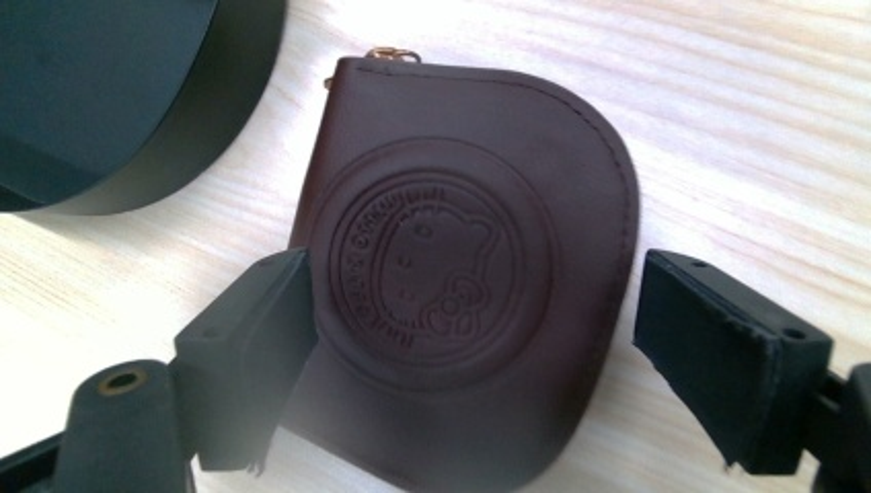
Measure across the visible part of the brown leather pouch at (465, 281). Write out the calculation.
Actual size ≈ 8.3 cm
Endpoints: (293, 238), (615, 319)
Size in the image = √((615 - 293)² + (319 - 238)²) = 332 px
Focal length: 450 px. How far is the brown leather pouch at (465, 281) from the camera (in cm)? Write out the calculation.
Depth = focal length · actual size / size in the image = 450 · 8.3 / 332 = 11.3 cm
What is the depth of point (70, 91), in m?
0.158
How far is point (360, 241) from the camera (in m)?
0.112
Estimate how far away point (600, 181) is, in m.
0.102
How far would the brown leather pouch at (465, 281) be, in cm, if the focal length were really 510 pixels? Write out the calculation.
Depth = focal length · actual size / size in the image = 510 · 8.3 / 332 = 12.8 cm
